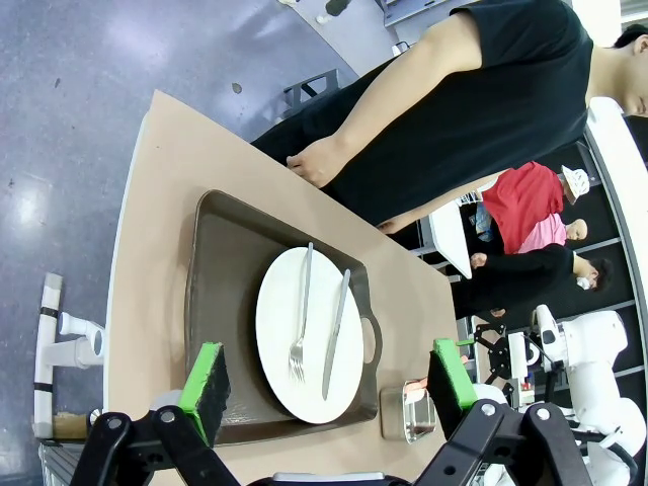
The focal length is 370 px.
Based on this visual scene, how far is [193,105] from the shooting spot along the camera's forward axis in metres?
1.606

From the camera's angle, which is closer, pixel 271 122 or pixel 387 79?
pixel 387 79

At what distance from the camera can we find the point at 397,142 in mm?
672

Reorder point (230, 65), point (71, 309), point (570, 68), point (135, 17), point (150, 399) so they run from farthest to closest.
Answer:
1. point (230, 65)
2. point (135, 17)
3. point (71, 309)
4. point (570, 68)
5. point (150, 399)

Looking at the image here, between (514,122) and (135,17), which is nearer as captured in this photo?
(514,122)

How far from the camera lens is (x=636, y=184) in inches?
113.86

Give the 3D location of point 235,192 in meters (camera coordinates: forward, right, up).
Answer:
(0.489, -0.120, 0.076)

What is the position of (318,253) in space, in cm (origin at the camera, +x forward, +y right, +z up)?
(57.2, -0.8, -0.8)

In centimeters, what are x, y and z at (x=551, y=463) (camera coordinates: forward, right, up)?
(7.4, 6.2, -5.8)

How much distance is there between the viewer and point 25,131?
0.905m

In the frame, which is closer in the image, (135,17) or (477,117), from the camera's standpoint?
(477,117)

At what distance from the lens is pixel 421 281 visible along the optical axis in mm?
1023

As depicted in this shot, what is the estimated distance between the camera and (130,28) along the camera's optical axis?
4.379 feet

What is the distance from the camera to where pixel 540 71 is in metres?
0.517

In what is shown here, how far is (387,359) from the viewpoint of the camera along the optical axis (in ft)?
2.388

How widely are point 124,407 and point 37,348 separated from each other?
863mm

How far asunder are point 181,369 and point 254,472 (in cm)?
15.9

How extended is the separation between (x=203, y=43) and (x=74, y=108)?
3.120 feet

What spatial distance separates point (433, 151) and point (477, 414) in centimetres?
64.0

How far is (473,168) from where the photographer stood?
0.698 m

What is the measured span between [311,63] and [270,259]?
108.21 inches

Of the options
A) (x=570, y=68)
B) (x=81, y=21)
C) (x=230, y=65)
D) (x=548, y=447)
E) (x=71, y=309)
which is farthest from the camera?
(x=230, y=65)

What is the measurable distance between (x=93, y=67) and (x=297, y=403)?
1479 millimetres
